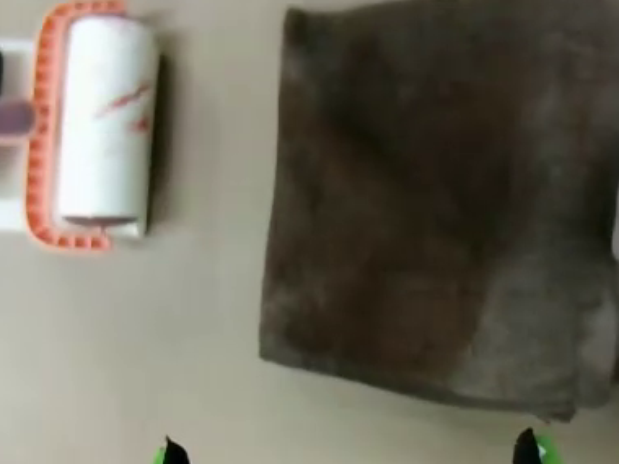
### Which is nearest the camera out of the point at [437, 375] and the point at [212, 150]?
the point at [437, 375]

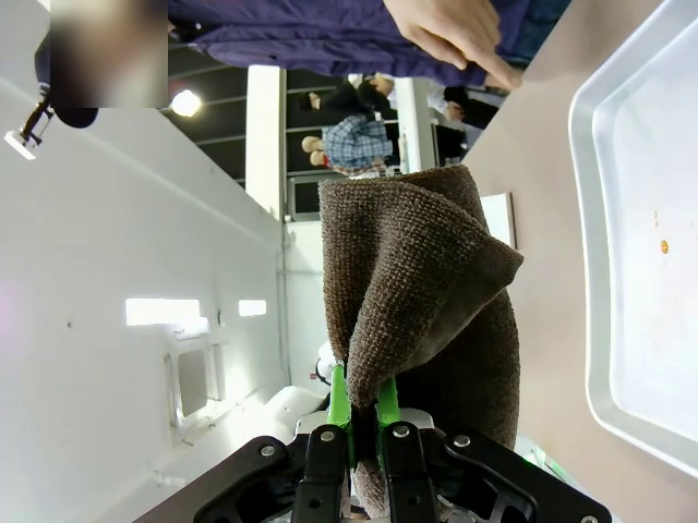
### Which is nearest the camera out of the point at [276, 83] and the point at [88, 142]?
the point at [88, 142]

